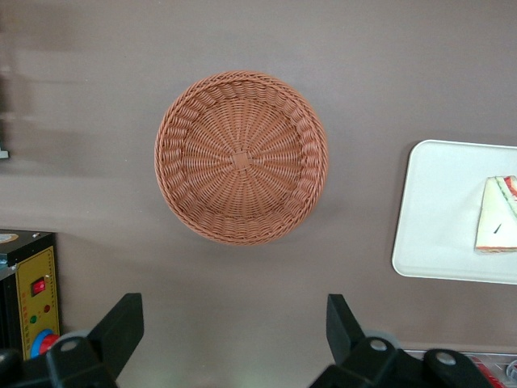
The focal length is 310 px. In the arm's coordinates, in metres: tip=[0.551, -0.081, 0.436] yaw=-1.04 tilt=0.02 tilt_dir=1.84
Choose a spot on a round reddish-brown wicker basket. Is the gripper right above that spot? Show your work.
Round reddish-brown wicker basket: pixel (241, 158)
Spot straight below the gripper: (257, 189)
Error right in the picture ~ -0.029 m
Error up in the picture ~ 0.059 m
Picture right, in the arm's axes = (cos(yaw), sin(yaw)) = (cos(-1.04), sin(-1.04)) = (0.506, -0.862)
Picture up, in the arm's axes = (-sin(yaw), cos(yaw)) = (0.862, 0.506)
Move = error right * picture right + error up * picture up = -0.029 * (0.506, -0.862) + 0.059 * (0.862, 0.506) = (0.036, 0.055) m
Target = tip + move = (0.551, -0.081) + (0.036, 0.055) = (0.587, -0.026) m
Length of the move = sqrt(0.036**2 + 0.055**2) = 0.066 m
Lined up (within 0.02 m)? 0.066 >= 0.02, so no
